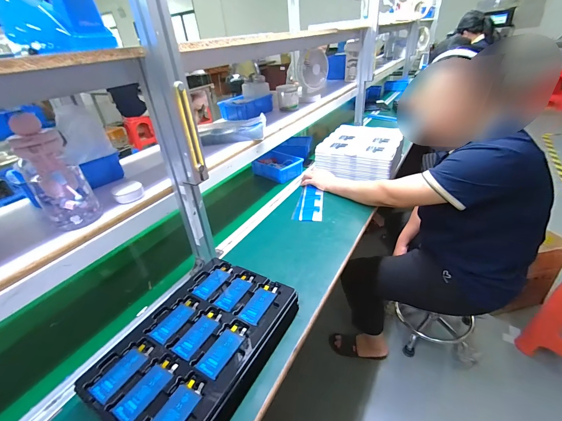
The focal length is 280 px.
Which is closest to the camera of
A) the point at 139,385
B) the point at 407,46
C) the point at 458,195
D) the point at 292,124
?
the point at 139,385

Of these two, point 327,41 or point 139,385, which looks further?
point 327,41

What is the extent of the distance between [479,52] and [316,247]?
625 mm

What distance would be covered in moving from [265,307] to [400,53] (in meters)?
2.307

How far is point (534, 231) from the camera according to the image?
29.65 inches

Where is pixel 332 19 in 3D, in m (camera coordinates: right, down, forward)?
(0.272, -1.015, 1.484)

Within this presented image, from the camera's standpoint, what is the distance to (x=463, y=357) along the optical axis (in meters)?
1.101

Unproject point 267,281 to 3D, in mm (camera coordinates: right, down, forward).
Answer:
(-28, 151, 594)

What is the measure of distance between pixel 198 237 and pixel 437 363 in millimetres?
1114

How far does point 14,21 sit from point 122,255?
0.578m

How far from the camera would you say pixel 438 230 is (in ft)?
2.885

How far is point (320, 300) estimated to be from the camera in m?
0.599

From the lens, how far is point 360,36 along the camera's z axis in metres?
1.280

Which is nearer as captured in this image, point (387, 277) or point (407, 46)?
point (387, 277)

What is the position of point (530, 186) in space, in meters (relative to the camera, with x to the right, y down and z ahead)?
(0.635, -0.062, 0.710)

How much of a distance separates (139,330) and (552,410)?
4.699 feet

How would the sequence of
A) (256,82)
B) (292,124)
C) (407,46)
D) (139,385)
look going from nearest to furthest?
(139,385) < (292,124) < (256,82) < (407,46)

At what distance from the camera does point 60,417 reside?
0.444 m

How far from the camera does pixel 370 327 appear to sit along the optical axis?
3.694 ft

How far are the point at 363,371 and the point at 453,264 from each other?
23.91 inches

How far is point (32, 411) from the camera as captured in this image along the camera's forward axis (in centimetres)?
45.9

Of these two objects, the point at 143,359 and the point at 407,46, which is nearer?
the point at 143,359

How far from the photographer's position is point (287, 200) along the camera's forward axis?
0.966 meters
